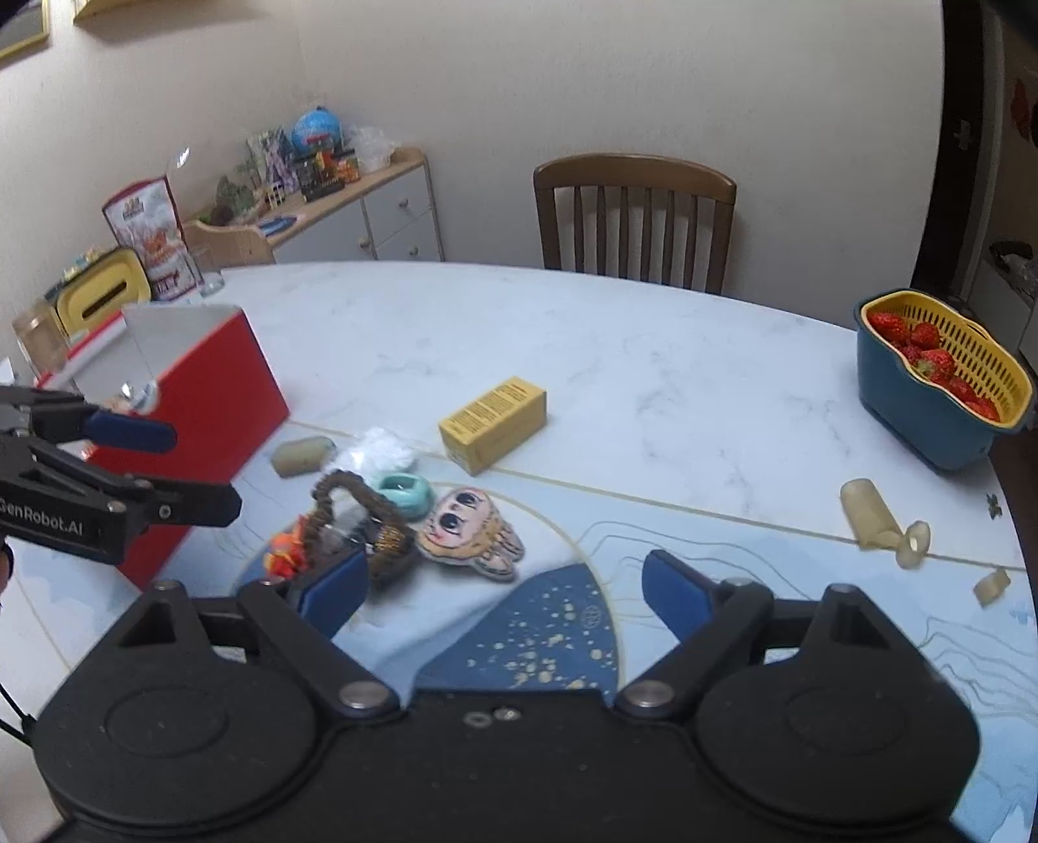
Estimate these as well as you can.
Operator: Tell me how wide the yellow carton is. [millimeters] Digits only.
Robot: 41
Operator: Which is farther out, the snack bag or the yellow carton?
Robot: snack bag
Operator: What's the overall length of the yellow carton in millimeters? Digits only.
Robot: 79
